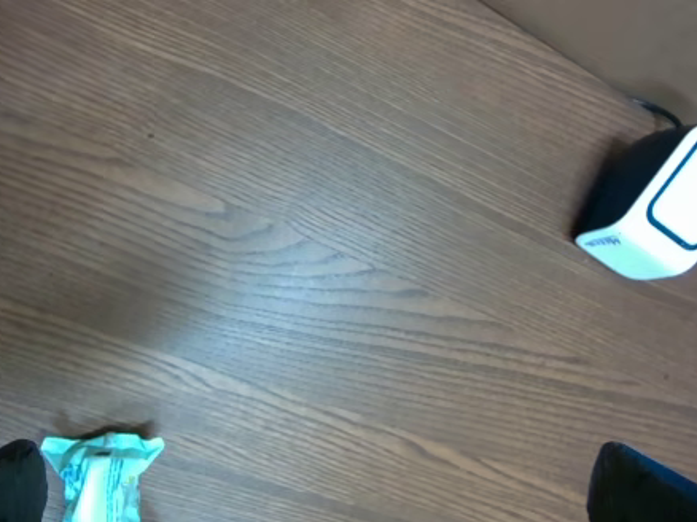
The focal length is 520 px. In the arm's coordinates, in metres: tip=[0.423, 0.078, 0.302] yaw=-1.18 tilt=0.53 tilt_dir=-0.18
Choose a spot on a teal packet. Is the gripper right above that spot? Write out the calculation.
Teal packet: at (110, 503)
Where the gripper would land: (185, 325)
Gap right in the picture ≈ -0.051 m
Gap up in the picture ≈ -0.112 m
Picture right, in the arm's axes = (cos(yaw), sin(yaw)) = (cos(-1.18), sin(-1.18)) = (0.381, -0.925)
Picture up, in the arm's axes = (-sin(yaw), cos(yaw)) = (0.925, 0.381)
Move = gap right · picture right + gap up · picture up = -0.051 · (0.381, -0.925) + (-0.112) · (0.925, 0.381) = (-0.123, 0.005) m
Target = tip + move = (0.423, 0.078) + (-0.123, 0.005) = (0.300, 0.083) m
Length of the move = √((-0.123)² + 0.005²) = 0.123 m
Lined up (within 0.02 m)? 0.123 ≥ 0.02, so no
